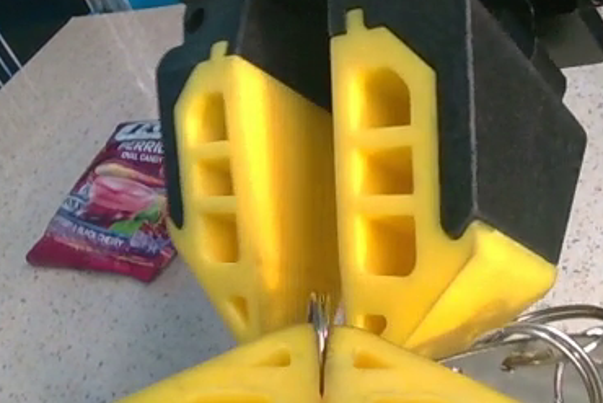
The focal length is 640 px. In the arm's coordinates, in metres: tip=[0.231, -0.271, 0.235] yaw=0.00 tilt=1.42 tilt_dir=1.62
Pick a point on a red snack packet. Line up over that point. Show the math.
Red snack packet: at (110, 222)
Spot straight below the gripper: below the picture
Error right in the picture ≈ -0.211 m
Error up in the picture ≈ 0.265 m
Picture right, in the arm's axes = (cos(yaw), sin(yaw)) = (cos(0.00), sin(0.00)) = (1.000, 0.000)
Picture up, in the arm's axes = (-sin(yaw), cos(yaw)) = (0.000, 1.000)
Move = error right · picture right + error up · picture up = -0.211 · (1.000, 0.000) + 0.265 · (0.000, 1.000) = (-0.211, 0.265) m
Target = tip + move = (0.231, -0.271) + (-0.211, 0.265) = (0.020, -0.006) m
Distance to move = √((-0.211)² + 0.265²) = 0.339 m
Lined up before the move (within 0.02 m)? 0.339 ≥ 0.02, so no
